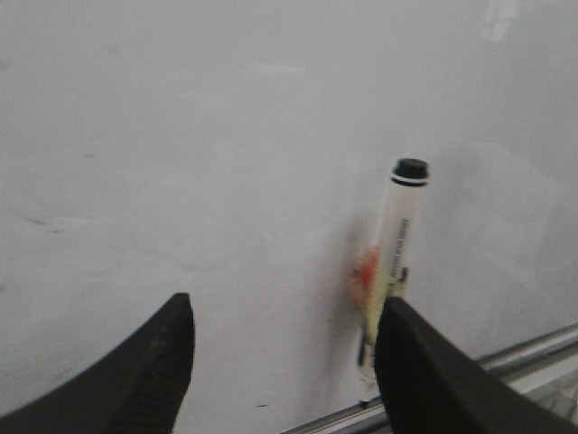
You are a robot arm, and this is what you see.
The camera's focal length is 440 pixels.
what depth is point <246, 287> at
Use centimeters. Roughly 19.5cm from the viewpoint.
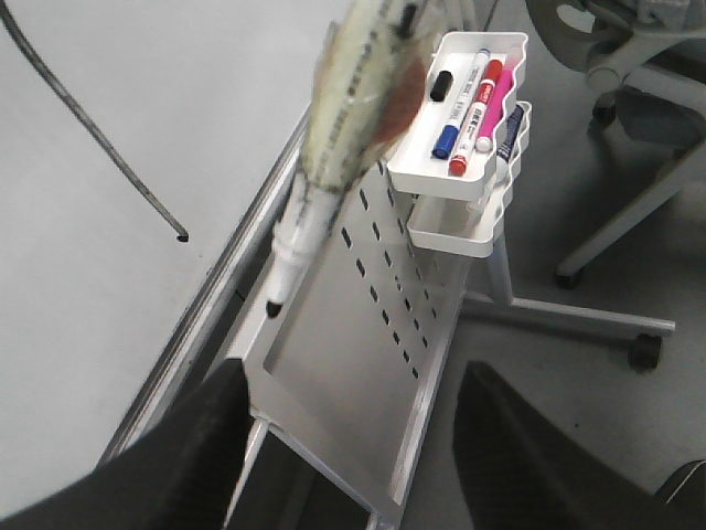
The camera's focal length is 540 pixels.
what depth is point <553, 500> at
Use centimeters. Roughly 6.8cm from the viewpoint.
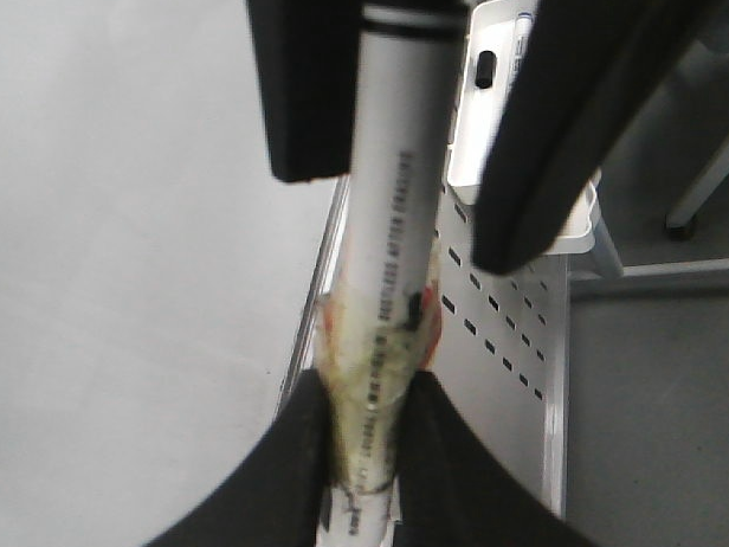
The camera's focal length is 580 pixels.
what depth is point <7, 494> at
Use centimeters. Roughly 15.9cm from the viewpoint.
